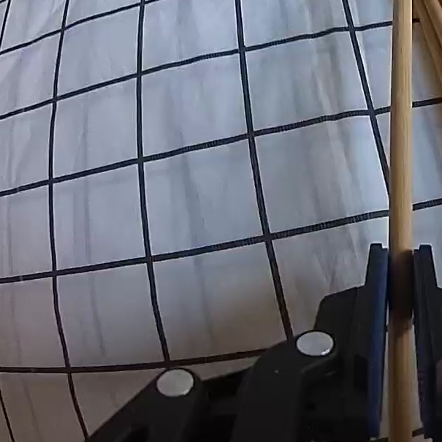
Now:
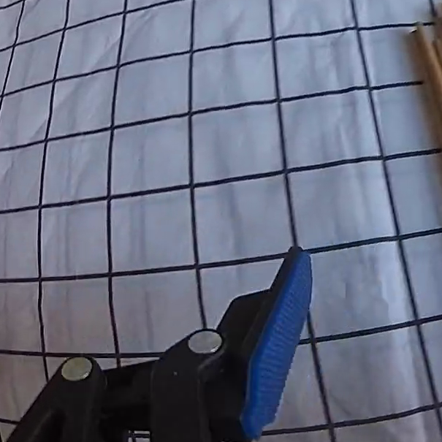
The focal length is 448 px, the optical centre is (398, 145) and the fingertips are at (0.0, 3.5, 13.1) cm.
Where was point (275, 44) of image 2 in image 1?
out of view
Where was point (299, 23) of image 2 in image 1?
out of view
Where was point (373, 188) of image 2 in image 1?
[360, 151]
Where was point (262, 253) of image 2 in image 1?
[226, 238]
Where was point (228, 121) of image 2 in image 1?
[182, 80]
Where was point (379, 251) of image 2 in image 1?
[370, 230]
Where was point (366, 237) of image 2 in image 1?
[354, 212]
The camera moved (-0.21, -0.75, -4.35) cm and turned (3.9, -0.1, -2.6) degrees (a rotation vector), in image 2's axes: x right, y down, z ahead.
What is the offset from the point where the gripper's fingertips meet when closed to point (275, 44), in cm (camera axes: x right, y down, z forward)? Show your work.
In image 1: out of view, so can't triangulate
Estimated depth ≈ 23.4 cm
Right of the camera ≈ -6.8 cm
Down from the camera ≈ -5.5 cm
From the fingertips = (right, down, depth) - fingertips = (-6.8, -5.5, 23.4) - (0.0, 3.5, 13.1) = (-6.8, -9.0, 10.3) cm
Would the fingertips close on that exact spot? no
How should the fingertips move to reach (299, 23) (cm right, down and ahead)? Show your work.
In image 1: out of view, so can't triangulate
Estimated depth ≈ 24.1 cm
Right of the camera ≈ -5.6 cm
Down from the camera ≈ -6.9 cm
From the fingertips = (right, down, depth) - fingertips = (-5.6, -6.9, 24.1) - (0.0, 3.5, 13.1) = (-5.6, -10.4, 11.0) cm
Would the fingertips close on that exact spot? no
